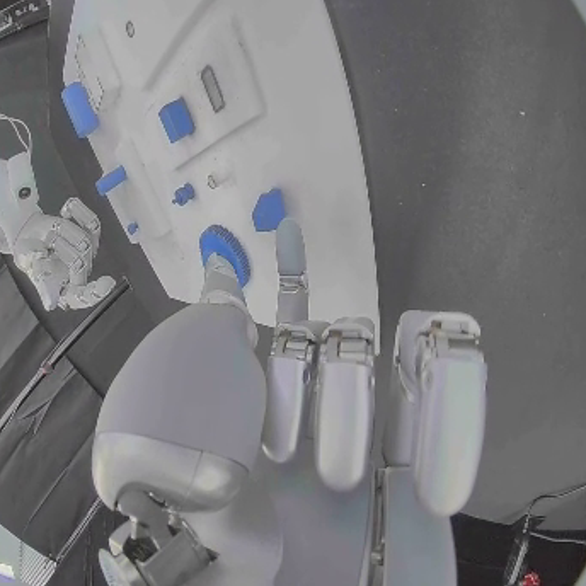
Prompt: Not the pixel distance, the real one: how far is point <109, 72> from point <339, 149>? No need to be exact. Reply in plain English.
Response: 237 mm

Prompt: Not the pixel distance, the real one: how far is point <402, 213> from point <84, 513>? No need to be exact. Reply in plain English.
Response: 1509 mm

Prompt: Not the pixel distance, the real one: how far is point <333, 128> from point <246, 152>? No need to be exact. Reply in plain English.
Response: 65 mm

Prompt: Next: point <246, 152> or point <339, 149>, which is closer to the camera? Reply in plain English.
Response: Point <339, 149> is nearer.

